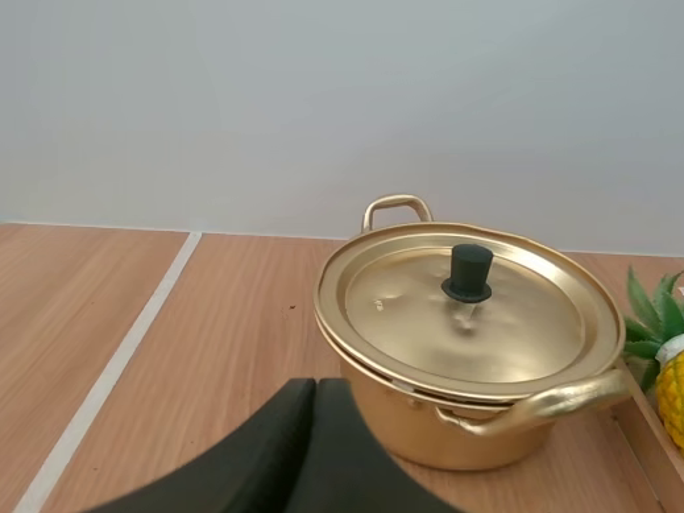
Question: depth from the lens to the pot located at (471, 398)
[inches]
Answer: approx. 8.4 in

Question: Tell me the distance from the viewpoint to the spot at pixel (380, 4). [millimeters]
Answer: approx. 398 mm

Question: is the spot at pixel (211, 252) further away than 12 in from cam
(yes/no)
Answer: yes

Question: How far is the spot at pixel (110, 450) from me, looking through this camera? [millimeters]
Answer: approx. 278 mm

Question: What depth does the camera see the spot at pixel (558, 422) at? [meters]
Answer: approx. 0.298 m

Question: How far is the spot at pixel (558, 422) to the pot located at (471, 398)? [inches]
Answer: approx. 4.8 in

